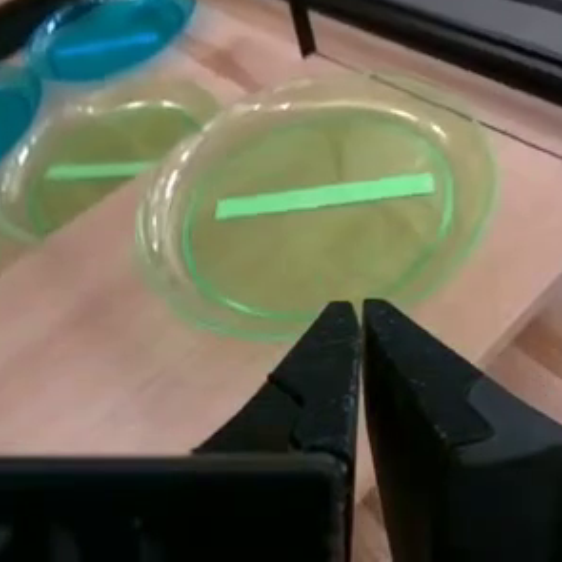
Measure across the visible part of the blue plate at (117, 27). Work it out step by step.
Real size ≈ 14.9 cm
Edge pixels: (30, 59), (194, 4)
Apparent size = √((194 - 30)² + (59 - 4)²) = 173 px
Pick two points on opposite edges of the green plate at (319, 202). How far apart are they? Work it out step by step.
Real size ≈ 16.4 cm
Edge pixels: (141, 254), (488, 153)
Apparent size = √((488 - 141)² + (254 - 153)²) = 361 px
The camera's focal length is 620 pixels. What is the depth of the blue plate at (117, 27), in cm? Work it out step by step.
Depth = focal length × real size / apparent size = 620 × 14.9 / 173 = 53.4 cm
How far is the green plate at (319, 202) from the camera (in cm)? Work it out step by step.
Depth = focal length × real size / apparent size = 620 × 16.4 / 361 = 28.2 cm
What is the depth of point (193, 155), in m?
0.328
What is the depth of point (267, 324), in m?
0.242
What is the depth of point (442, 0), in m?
2.119
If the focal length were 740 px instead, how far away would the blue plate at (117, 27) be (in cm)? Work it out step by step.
Depth = focal length × real size / apparent size = 740 × 14.9 / 173 = 63.7 cm
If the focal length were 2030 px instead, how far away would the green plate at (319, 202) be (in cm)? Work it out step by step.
Depth = focal length × real size / apparent size = 2030 × 16.4 / 361 = 92.2 cm
